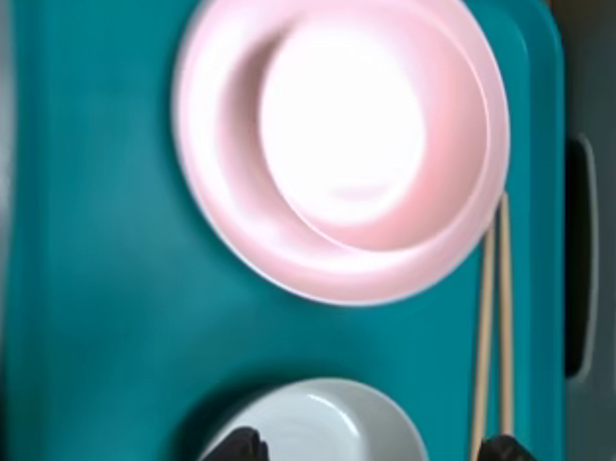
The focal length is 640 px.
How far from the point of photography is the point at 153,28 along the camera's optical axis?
0.309 metres

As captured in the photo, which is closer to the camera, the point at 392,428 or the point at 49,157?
the point at 49,157

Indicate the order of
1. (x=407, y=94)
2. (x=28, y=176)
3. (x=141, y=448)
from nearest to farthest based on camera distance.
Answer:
(x=28, y=176) → (x=141, y=448) → (x=407, y=94)

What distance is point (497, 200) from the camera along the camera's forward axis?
348 mm

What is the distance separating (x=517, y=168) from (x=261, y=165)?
16.6 centimetres

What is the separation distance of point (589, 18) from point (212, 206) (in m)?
0.254

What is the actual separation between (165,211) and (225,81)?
6.9 centimetres

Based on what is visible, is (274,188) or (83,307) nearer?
(83,307)

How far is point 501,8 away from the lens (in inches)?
14.85

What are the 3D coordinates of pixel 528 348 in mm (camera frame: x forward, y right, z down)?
(386, 139, 74)

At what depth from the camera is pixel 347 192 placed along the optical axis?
0.336 metres

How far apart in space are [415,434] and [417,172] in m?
0.138

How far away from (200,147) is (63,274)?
8.3 centimetres

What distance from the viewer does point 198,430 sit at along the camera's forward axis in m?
0.317

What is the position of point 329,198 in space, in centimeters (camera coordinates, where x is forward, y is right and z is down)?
(33.1, 1.2, -1.7)

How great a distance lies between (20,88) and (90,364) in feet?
0.410

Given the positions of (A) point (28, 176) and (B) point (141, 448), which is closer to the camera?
(A) point (28, 176)

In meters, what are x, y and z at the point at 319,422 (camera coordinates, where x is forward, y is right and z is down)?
(0.330, 0.007, 0.100)

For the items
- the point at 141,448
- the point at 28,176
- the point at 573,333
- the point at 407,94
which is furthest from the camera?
the point at 573,333

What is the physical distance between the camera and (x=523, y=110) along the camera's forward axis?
385mm

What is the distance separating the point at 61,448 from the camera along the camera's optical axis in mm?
296

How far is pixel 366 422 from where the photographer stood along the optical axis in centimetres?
32.7

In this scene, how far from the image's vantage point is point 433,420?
0.363 metres
